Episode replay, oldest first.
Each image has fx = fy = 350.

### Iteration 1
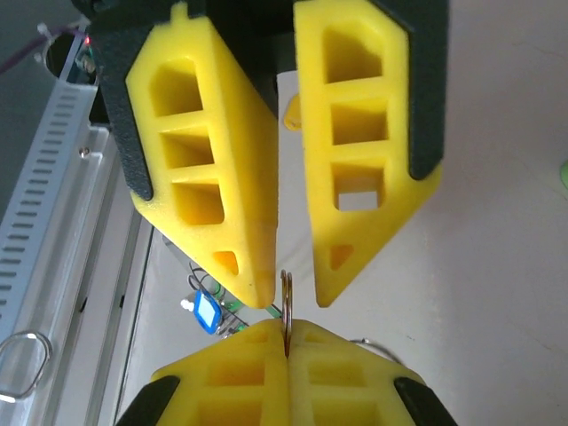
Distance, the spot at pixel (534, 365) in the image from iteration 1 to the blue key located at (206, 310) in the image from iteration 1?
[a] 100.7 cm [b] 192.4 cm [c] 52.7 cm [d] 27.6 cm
[d]

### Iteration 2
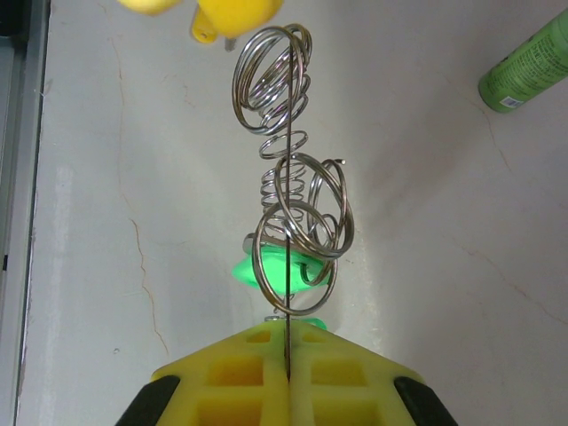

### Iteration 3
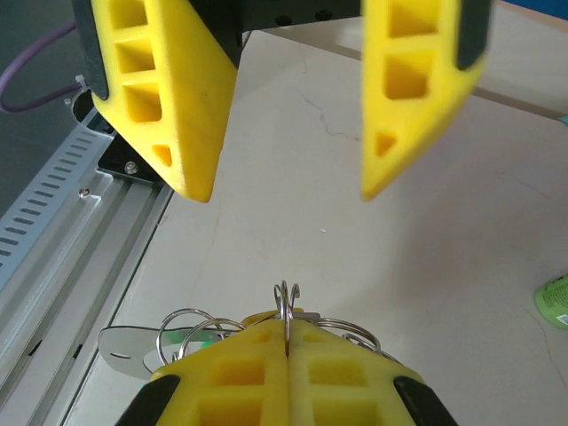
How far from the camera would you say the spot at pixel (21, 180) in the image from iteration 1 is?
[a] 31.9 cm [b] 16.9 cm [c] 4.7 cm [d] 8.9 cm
[a]
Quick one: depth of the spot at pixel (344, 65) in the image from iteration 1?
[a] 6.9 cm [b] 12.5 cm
[a]
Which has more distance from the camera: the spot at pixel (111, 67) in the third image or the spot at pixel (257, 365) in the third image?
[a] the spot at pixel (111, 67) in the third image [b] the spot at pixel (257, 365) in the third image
[a]
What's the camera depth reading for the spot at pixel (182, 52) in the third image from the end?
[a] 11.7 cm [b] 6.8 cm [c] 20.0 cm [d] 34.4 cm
[b]
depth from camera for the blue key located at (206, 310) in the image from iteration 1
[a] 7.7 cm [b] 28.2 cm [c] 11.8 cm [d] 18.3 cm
[b]
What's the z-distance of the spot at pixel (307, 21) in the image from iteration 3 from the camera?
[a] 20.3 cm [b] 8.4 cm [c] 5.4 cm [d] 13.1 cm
[d]
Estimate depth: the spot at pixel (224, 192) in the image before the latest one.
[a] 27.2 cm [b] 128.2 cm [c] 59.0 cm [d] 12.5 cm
[a]
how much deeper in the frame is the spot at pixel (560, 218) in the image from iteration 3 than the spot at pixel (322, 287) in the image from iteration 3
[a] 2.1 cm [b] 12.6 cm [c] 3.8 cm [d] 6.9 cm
[b]
